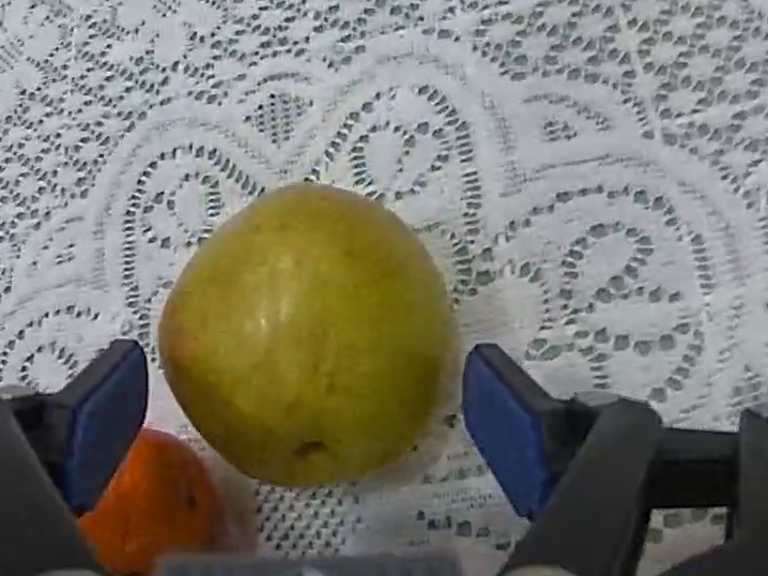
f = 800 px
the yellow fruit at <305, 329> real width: 6.1cm
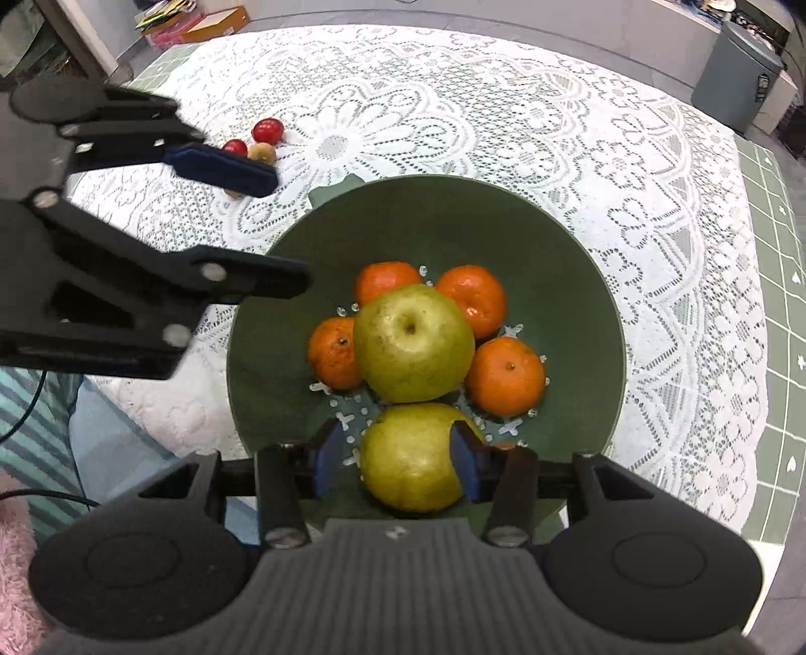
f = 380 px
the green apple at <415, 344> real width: 5.7cm
